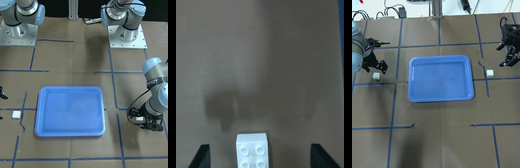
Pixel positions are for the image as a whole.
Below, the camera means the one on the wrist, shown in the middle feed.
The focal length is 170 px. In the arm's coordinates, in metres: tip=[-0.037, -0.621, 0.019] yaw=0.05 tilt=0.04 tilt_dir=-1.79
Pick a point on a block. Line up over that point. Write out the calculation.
Block: pixel (252, 151)
Where the gripper would land: (260, 139)
Error right in the image ≈ -0.009 m
Error up in the image ≈ -0.013 m
Image right, in the arm's axes = (cos(yaw), sin(yaw)) = (cos(0.05), sin(0.05)) = (0.999, 0.050)
Image up, in the arm's axes = (-sin(yaw), cos(yaw)) = (-0.050, 0.999)
Move = error right · image right + error up · image up = -0.009 · (0.999, 0.050) + (-0.013) · (-0.050, 0.999) = (-0.008, -0.013) m
New position = tip + move = (-0.037, -0.621) + (-0.008, -0.013) = (-0.045, -0.634) m
Distance to move = √((-0.008)² + (-0.013)²) = 0.015 m
Lined up to begin with (within 0.02 m)? 0.015 < 0.02, so yes
